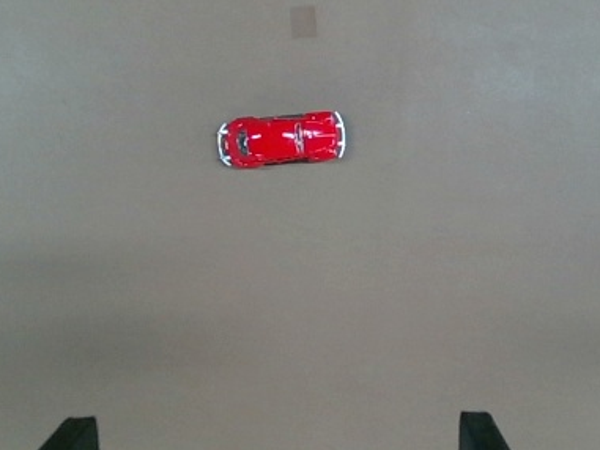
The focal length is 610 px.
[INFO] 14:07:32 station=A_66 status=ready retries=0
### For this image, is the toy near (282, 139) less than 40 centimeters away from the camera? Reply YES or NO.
NO

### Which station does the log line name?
A_66

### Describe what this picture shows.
A small red toy car with silvery bumpers sits on a plain greyish-brown surface, with two dark gripper tips at the bottom edge.

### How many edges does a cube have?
12 edges

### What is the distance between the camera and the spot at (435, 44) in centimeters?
about 56.6 centimeters

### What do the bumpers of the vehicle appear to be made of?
Shiny metal or chrome-look plastic

